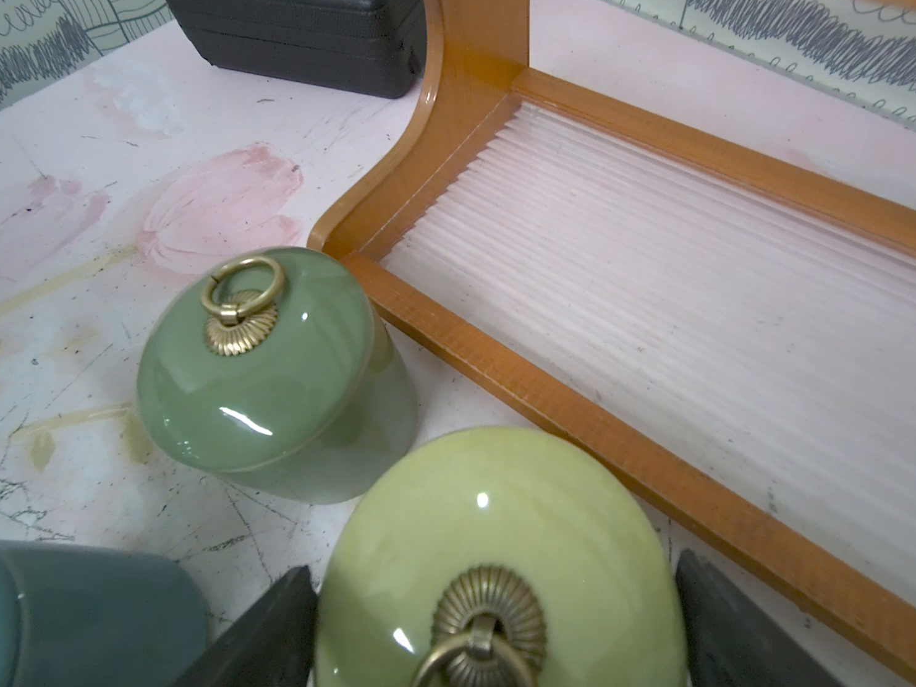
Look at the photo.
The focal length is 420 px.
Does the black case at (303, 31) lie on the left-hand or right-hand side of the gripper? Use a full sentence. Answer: To grasp the black case at (303, 31), the jaws have to slide left.
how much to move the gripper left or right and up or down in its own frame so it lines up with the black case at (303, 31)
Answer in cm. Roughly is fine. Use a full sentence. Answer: To line the gripper up with the black case at (303, 31) in its own frame, it should move 13 cm to the left and 14 cm up.
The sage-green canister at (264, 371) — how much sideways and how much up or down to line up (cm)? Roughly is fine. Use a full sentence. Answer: You point straight at the sage-green canister at (264, 371) after moving 7 cm to the left and 3 cm up.
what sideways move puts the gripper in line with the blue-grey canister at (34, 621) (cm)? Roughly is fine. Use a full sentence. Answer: Measured left/right from the fingertips, the blue-grey canister at (34, 621) sits 12 cm to the left.
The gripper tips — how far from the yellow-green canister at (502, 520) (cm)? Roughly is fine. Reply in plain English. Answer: Straight-line range from the fingertips to the yellow-green canister at (502, 520): 2 cm.
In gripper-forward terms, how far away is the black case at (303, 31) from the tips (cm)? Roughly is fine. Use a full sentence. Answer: The forward distance from the fingertips along the tool axis to the black case at (303, 31) is 28 cm.
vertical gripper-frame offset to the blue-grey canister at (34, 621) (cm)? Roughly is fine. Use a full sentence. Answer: According to the wrist camera, the blue-grey canister at (34, 621) sits relative to the claw's center line at 2 cm down.
